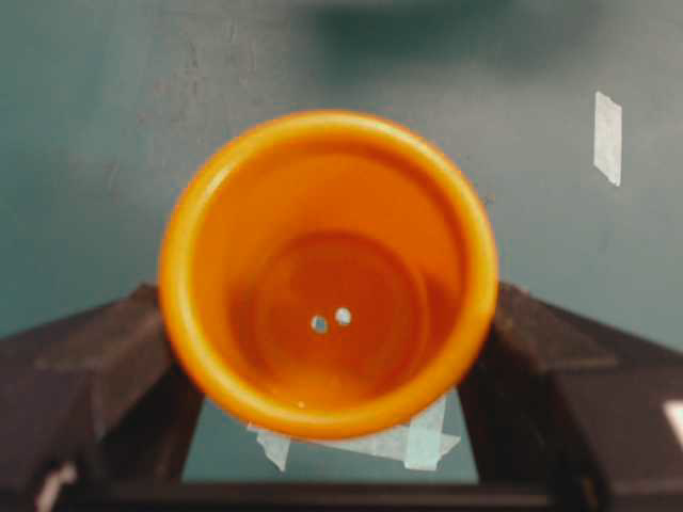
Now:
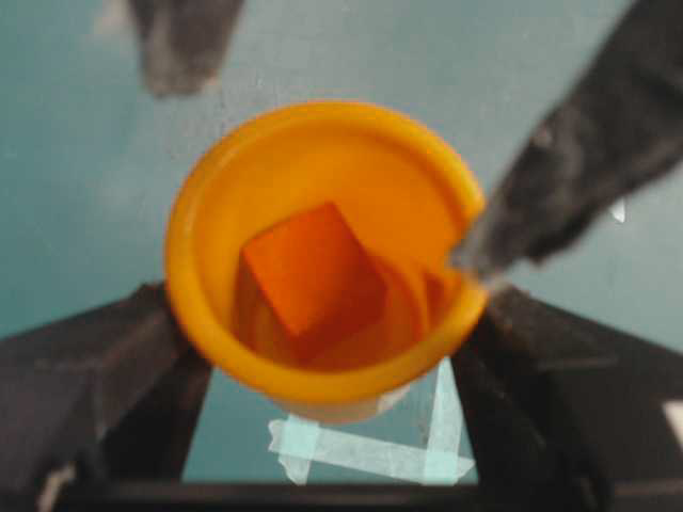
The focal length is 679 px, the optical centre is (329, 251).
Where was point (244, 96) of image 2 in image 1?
[219, 53]
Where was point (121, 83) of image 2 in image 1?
[86, 40]
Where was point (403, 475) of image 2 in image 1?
[386, 453]
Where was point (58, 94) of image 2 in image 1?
[19, 53]
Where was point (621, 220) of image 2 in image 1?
[616, 184]
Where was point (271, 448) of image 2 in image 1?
[250, 428]
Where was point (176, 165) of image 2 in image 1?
[147, 130]
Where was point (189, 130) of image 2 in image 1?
[160, 91]
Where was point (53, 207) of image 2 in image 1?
[19, 177]
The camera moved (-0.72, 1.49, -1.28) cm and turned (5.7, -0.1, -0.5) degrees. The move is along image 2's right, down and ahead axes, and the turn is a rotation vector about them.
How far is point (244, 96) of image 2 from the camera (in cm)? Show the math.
Match in image 1: (219, 53)
Lens distortion: small
Corrected for the turn = (219, 53) rotated by (-5.7, 0.1, 0.5) degrees = (224, 124)
Parallax in y = 124 − 96 = 28 px
Pixels from centre = 124 − 251 = -127 px
Depth = (focal length × move down − pixels from centre × move ahead) ÷ parallax = (679 × 1.49 − (-127) × (-1.28)) ÷ 28 = (1011.71 − 162.56) ÷ 28 = 849.15 ÷ 28 = 30.3 cm
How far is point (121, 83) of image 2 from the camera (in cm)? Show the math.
Match in image 1: (86, 40)
Lens distortion: small
Corrected for the turn = (86, 40) rotated by (-5.7, 0.1, 0.5) degrees = (95, 110)
Parallax in y = 110 − 83 = 27 px
Pixels from centre = 110 − 251 = -141 px
Depth = (focal length × move down − pixels from centre × move ahead) ÷ parallax = (679 × 1.49 − (-141) × (-1.28)) ÷ 27 = (1011.71 − 180.48) ÷ 27 = 831.23 ÷ 27 = 30.8 cm
